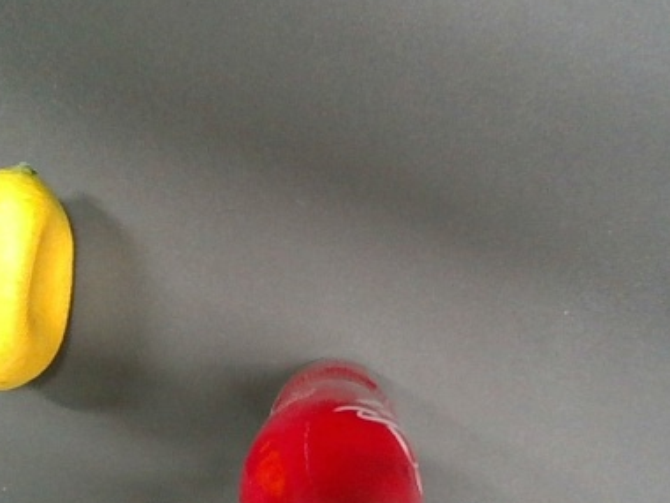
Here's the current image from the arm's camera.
Query: Please determine how far apart the spot at x=261, y=291 and the spot at x=60, y=81 are. Report lengths in millimetres. A rough figure will do. Number only.
Result: 121
Query: Point to the dark grey table, then give the depth in millimetres.
Result: x=621, y=231, 292mm
